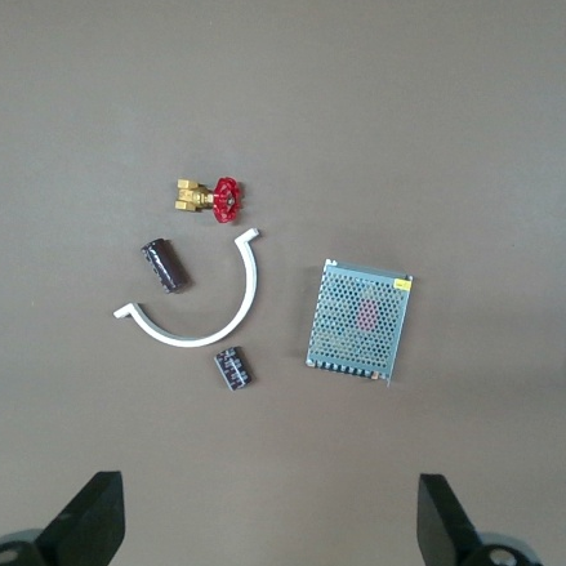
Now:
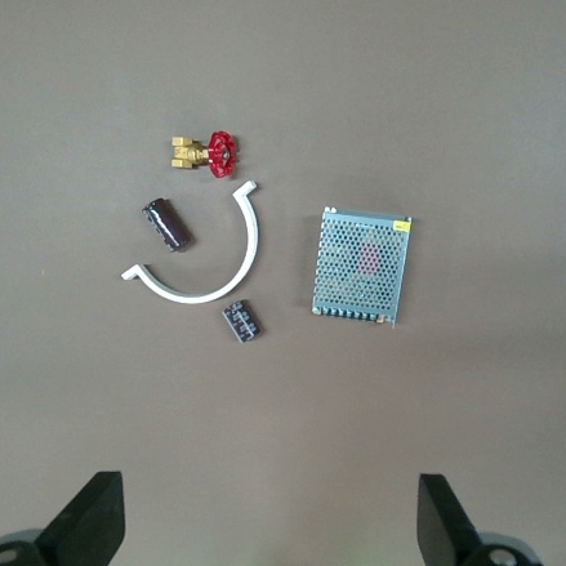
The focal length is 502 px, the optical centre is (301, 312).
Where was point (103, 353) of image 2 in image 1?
[87, 391]
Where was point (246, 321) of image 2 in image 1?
[238, 369]
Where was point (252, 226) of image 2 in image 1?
[251, 273]
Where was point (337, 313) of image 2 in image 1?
[331, 367]
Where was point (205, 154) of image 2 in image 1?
[210, 198]
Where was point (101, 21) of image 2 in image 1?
[117, 62]
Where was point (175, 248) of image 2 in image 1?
[172, 289]
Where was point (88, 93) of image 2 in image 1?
[97, 130]
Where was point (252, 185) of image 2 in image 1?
[254, 232]
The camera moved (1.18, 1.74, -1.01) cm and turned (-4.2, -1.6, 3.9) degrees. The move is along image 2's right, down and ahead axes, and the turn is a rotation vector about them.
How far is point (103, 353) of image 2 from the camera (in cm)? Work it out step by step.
Same point in image 1: (87, 391)
Lens distortion: small
Corrected for the turn = (87, 391) rotated by (4.2, 1.6, -3.9) degrees = (110, 367)
Parallax in y = 367 - 353 = 14 px
Pixels from centre = 367 - 312 = 55 px
Depth = (focal length * move down - pixels from centre * move ahead) / parallax = (502 * 1.74 - 55 * (-1.01)) / 14 = (873.48 - (-55.55)) / 14 = 929.03 / 14 = 66.4 cm
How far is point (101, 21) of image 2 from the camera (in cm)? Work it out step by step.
Same point in image 1: (117, 62)
Lens distortion: small
Corrected for the turn = (117, 62) rotated by (4.2, 1.6, -3.9) degrees = (108, 30)
Parallax in y = 30 - 21 = 9 px, too small to triangulate
Estimated depth ≈ 57.3 cm
